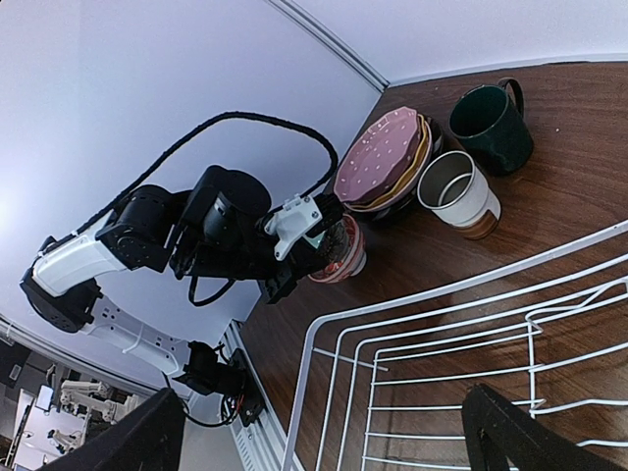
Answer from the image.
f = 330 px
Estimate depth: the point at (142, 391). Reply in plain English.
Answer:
73.1cm, roughly.
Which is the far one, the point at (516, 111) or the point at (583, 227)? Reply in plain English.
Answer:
The point at (516, 111) is more distant.
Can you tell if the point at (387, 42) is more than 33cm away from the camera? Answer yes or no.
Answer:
yes
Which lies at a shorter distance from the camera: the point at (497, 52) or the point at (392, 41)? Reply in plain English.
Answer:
Pretty sure it's the point at (497, 52).
